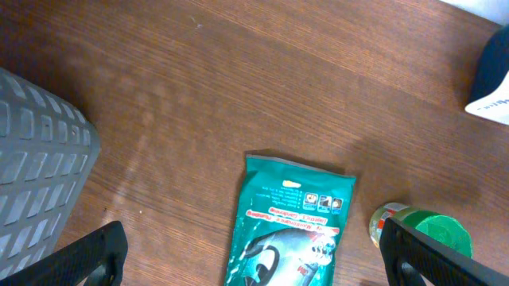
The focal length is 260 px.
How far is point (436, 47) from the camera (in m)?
0.365
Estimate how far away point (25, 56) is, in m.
0.335
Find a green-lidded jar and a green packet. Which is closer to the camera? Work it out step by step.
Green-lidded jar: pixel (441, 226), depth ≈ 25.7 cm
Green packet: pixel (296, 195), depth ≈ 31.2 cm
Depths: 25.7 < 31.2
Closer to the camera: green-lidded jar
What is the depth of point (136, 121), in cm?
33.5
